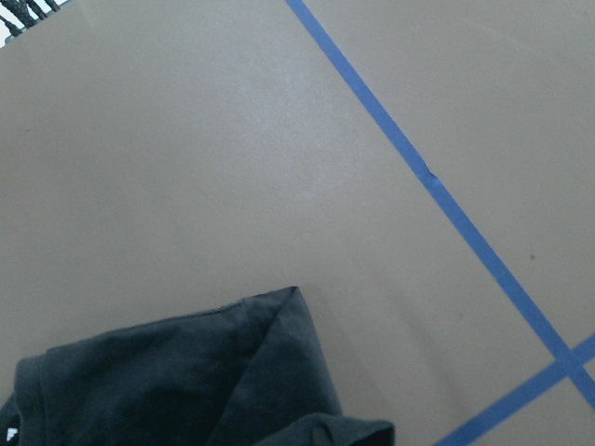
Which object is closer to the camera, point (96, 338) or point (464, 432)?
point (464, 432)

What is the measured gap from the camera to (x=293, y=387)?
0.237 metres

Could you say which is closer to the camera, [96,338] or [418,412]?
[418,412]

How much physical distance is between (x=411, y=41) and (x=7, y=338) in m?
0.334

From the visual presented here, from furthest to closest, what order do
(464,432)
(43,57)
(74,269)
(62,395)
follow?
(43,57) → (74,269) → (62,395) → (464,432)

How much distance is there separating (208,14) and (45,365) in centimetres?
26.6

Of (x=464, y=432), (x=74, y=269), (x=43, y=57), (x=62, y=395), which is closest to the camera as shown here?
(x=464, y=432)

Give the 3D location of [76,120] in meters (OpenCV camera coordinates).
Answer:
(-0.160, -0.075, 0.313)

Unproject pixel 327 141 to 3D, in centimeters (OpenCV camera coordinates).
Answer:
(2.0, -5.5, 28.8)

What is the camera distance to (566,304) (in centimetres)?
24.7

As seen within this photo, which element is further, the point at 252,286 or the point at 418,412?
the point at 252,286

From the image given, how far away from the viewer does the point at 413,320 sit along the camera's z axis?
10.03 inches

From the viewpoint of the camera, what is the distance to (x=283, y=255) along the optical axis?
272mm

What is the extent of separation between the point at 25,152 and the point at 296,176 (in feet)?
0.652

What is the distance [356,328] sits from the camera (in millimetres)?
257

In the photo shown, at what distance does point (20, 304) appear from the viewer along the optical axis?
0.923 feet

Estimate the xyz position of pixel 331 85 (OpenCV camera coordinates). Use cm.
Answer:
(2.4, -9.6, 29.8)

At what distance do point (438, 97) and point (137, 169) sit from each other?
0.210m

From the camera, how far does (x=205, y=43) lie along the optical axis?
31.7 centimetres

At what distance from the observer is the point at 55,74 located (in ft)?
1.066

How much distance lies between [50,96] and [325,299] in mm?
252

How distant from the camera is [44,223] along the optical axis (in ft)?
0.966

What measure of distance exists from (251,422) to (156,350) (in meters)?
0.070
